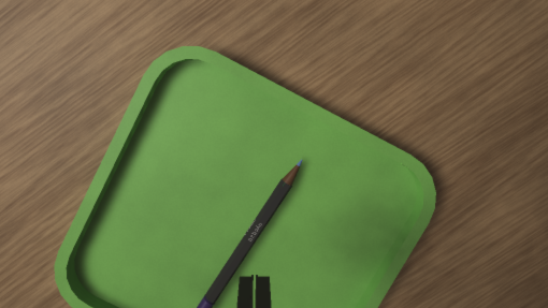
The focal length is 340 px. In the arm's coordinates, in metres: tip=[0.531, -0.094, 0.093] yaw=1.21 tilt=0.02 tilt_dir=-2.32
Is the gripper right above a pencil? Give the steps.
Pencil: pixel (247, 242)
Where the gripper would land: (257, 223)
Gap right in the picture ≈ -0.006 m
Gap up in the picture ≈ -0.011 m
Picture right, in the arm's axes = (cos(yaw), sin(yaw)) = (cos(1.21), sin(1.21)) = (0.353, 0.936)
Picture up, in the arm's axes = (-sin(yaw), cos(yaw)) = (-0.936, 0.353)
Move = gap right * picture right + gap up * picture up = -0.006 * (0.353, 0.936) + (-0.011) * (-0.936, 0.353) = (0.008, -0.009) m
Target = tip + move = (0.531, -0.094) + (0.008, -0.009) = (0.539, -0.103) m
Distance to move = sqrt(0.008^2 + (-0.009)^2) = 0.012 m
Lined up (within 0.02 m)? 0.012 < 0.02, so yes
